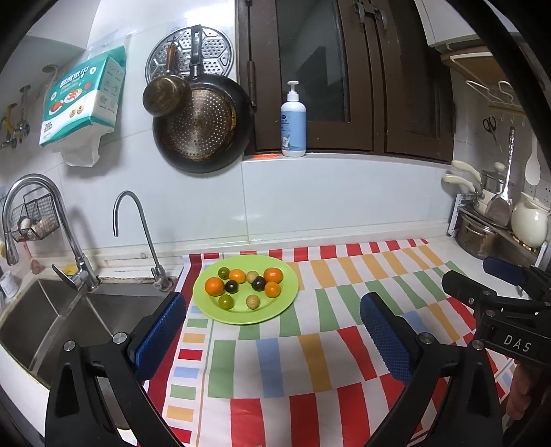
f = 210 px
[request] what depth is the point at <200, 61> at
(A) 6.9 centimetres (B) 31.8 centimetres (C) 68.2 centimetres (D) 14.8 centimetres
[reply] (B) 31.8 centimetres
[request] I want to know how far the point at <215, 204> is from the camera.
(A) 26.5 centimetres (B) 49.2 centimetres
[reply] (B) 49.2 centimetres
[request] How far away from the viewer does the point at <144, 262> sit?
(A) 97.0 centimetres (B) 51.7 centimetres (C) 182.1 centimetres
[reply] (B) 51.7 centimetres
[request] Need the farther of the point at <295, 293> and the point at <180, 233> from the camera.
(A) the point at <180, 233> (B) the point at <295, 293>
[reply] (A) the point at <180, 233>
